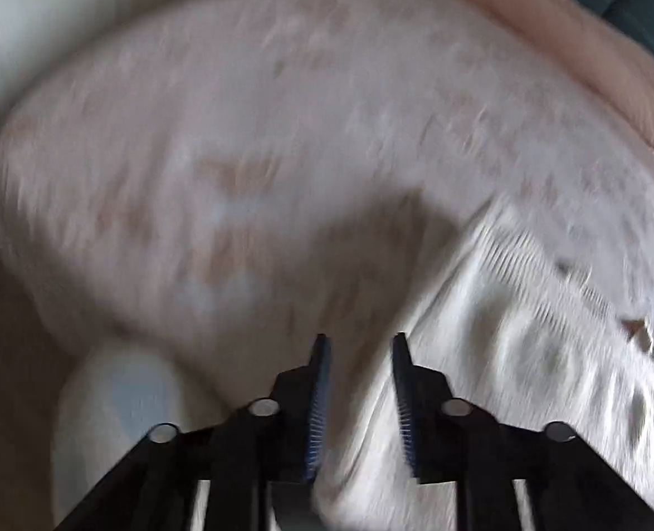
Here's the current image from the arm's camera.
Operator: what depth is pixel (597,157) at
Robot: 461 mm
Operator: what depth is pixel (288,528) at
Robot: 166 mm
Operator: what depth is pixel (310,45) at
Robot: 310 mm
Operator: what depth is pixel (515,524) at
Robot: 39 mm
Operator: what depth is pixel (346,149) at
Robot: 259 mm
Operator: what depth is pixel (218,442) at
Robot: 66 mm
